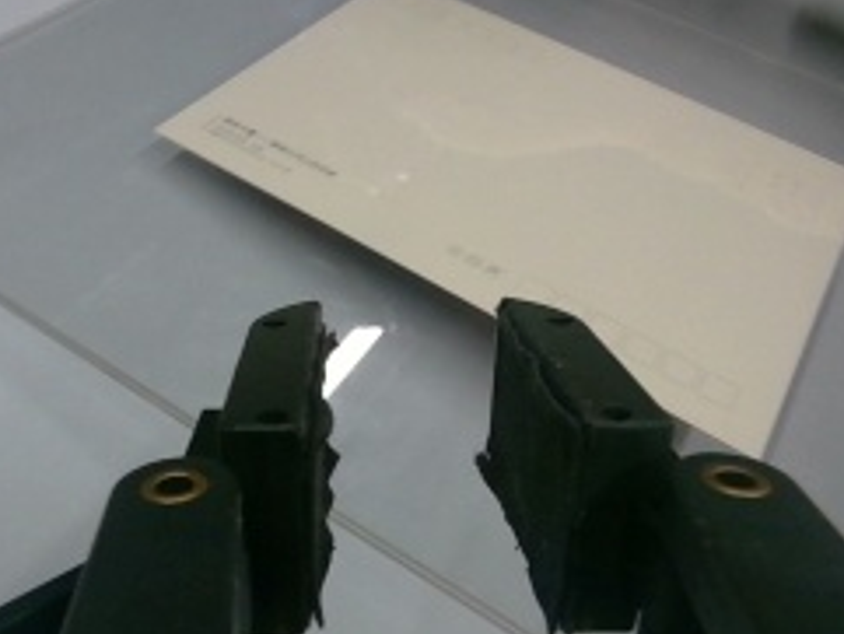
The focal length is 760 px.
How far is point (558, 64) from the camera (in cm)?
29.4
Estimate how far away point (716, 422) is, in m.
0.21
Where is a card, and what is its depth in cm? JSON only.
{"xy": [530, 173], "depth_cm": 25.5}
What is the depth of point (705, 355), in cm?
22.7
